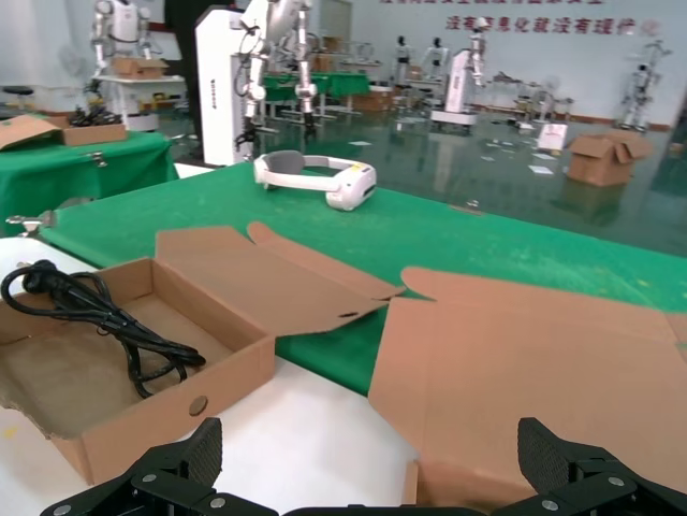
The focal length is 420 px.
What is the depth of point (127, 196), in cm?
80.4
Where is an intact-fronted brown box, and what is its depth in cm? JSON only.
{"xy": [604, 158], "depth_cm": 285.2}
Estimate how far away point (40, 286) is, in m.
0.427
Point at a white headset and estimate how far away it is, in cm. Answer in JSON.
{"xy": [351, 187], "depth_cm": 77.6}
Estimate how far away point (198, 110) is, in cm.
241.2
